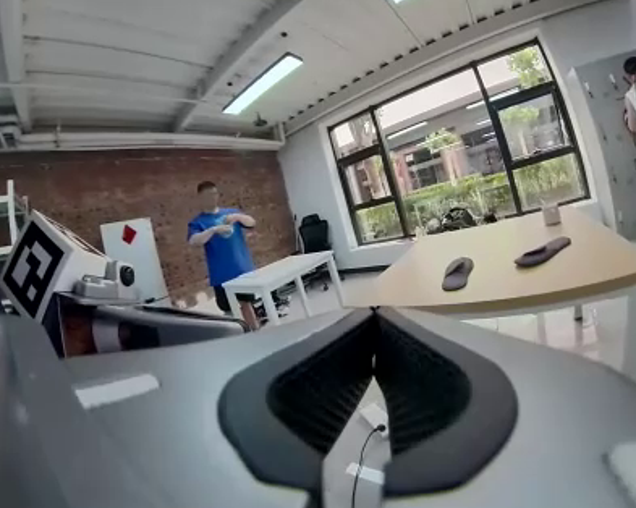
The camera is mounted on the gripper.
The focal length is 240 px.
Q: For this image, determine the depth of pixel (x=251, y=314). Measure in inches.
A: 101.7
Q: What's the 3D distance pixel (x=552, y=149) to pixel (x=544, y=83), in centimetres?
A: 85.5
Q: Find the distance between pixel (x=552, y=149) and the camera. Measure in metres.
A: 1.857
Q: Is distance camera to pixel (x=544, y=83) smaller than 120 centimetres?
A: No.
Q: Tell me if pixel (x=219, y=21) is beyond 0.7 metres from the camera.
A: Yes.
